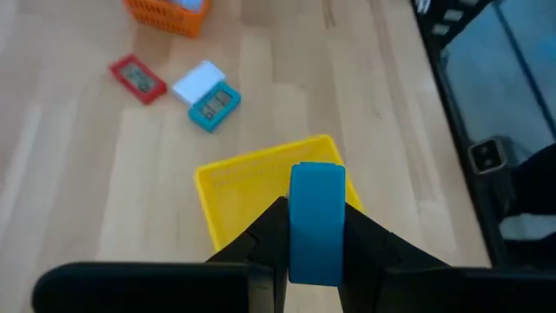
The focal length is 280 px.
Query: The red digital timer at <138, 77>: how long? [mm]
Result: 66 mm
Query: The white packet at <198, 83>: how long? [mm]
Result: 65 mm
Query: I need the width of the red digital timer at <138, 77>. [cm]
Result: 3.6 cm
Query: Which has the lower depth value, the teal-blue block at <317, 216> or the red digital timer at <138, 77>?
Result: the teal-blue block
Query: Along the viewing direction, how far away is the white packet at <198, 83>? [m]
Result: 0.356 m
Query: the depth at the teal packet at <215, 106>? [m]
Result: 0.352 m
